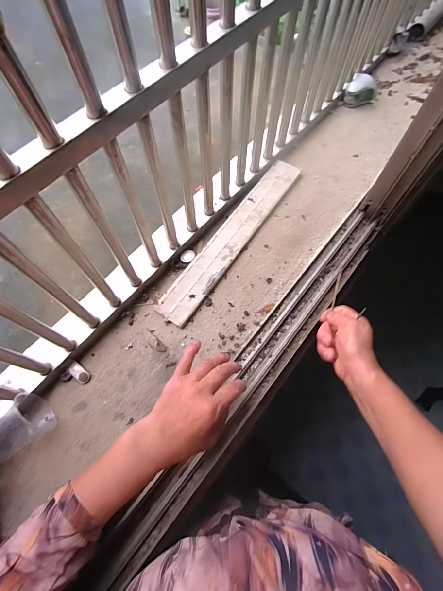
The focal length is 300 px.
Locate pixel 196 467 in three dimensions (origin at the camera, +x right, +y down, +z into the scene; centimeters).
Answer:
(-3.4, 23.1, 40.5)

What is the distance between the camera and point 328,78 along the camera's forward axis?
2.153 feet

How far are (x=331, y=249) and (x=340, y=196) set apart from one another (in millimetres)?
150

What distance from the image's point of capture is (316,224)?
0.596m

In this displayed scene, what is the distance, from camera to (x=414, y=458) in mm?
333

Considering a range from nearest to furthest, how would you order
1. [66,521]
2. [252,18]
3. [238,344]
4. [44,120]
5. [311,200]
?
[44,120], [66,521], [252,18], [238,344], [311,200]

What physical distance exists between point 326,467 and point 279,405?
0.974 ft

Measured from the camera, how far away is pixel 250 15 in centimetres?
36.5

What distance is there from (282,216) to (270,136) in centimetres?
16.9

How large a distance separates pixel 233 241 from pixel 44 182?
35.3 centimetres

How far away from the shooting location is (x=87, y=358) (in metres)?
0.506

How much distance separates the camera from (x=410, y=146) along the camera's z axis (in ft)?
1.475

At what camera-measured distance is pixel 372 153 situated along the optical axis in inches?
26.91

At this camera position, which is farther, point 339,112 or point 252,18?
point 339,112

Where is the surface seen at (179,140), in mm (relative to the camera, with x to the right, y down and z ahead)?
(-57, -209, 406)

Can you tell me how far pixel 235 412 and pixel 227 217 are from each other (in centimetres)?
37.5

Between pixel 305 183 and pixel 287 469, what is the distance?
1.208m

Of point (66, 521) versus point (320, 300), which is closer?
point (66, 521)

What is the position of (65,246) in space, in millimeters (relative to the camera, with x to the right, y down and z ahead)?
(-186, -58, 359)

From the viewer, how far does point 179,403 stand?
33.6 centimetres

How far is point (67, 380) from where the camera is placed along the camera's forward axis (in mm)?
488

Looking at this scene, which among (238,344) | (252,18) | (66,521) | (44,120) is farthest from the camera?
(238,344)

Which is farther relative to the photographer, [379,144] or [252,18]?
[379,144]
